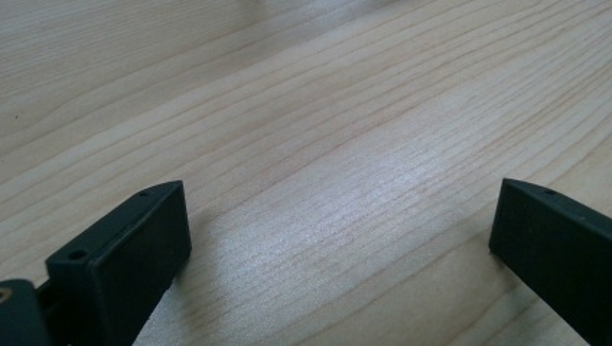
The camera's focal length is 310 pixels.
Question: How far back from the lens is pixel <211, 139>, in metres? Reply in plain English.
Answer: Pixel <211, 139> is at a depth of 0.156 m.

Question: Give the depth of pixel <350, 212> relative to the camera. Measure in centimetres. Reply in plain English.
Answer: Pixel <350, 212> is at a depth of 13.8 cm.

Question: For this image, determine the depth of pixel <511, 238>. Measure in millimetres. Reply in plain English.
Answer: Measured from the camera, pixel <511, 238> is 92 mm away.

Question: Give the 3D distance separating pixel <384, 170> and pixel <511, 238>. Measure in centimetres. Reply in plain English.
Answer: Going straight from pixel <384, 170> to pixel <511, 238> covers 6.4 cm.

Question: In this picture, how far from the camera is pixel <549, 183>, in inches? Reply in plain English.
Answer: Relative to the camera, pixel <549, 183> sits at a depth of 5.6 in.

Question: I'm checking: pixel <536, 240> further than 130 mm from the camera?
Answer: No

